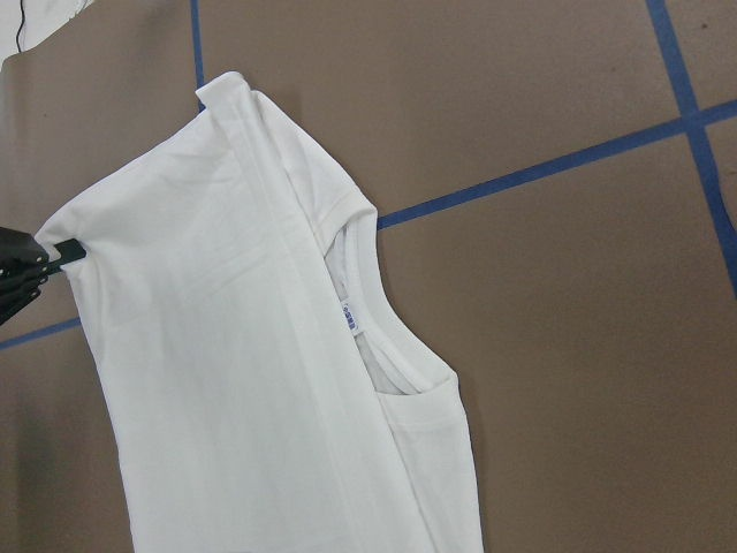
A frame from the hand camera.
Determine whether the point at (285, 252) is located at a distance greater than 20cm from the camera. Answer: Yes.
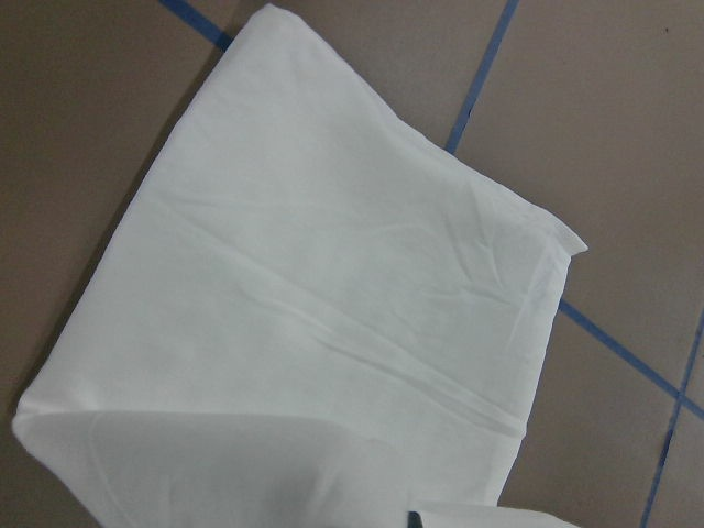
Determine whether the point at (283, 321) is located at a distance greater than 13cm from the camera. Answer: Yes.
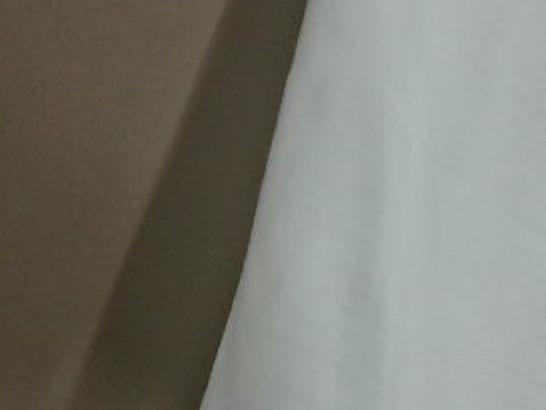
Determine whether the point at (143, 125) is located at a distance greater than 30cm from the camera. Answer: No.
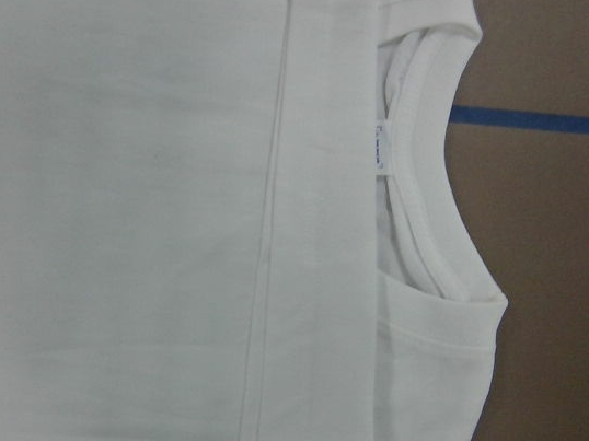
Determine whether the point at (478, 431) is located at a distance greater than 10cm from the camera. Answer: Yes.
